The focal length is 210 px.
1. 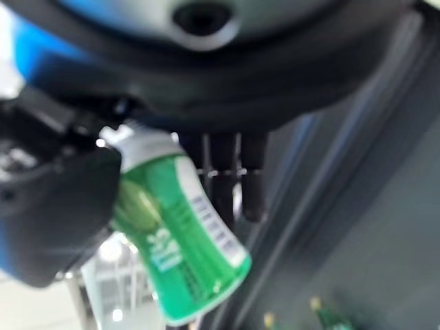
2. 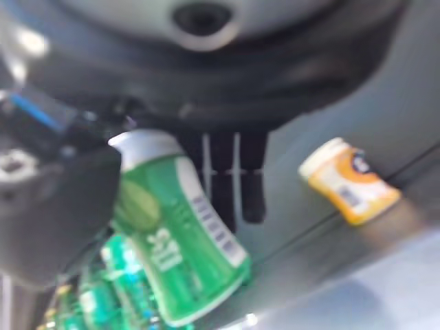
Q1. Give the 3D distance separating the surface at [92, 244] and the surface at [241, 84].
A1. 7.7 cm

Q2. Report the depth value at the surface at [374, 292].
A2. 11.8 cm

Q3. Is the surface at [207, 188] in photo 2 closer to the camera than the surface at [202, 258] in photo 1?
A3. no

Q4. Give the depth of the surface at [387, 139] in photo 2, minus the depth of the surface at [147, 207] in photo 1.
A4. 17.9 cm

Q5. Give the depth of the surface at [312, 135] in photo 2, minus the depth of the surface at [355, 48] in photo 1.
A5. 26.5 cm

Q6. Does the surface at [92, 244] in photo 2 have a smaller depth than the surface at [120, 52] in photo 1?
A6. no

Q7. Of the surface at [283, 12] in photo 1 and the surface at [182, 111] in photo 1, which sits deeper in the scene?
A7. the surface at [182, 111] in photo 1

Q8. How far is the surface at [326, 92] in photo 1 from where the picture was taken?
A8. 6.5 cm

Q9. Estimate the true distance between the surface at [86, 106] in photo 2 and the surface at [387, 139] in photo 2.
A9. 32.3 cm

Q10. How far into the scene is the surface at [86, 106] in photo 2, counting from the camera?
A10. 6.0 cm

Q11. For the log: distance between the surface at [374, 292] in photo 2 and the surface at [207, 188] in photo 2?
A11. 11.3 cm

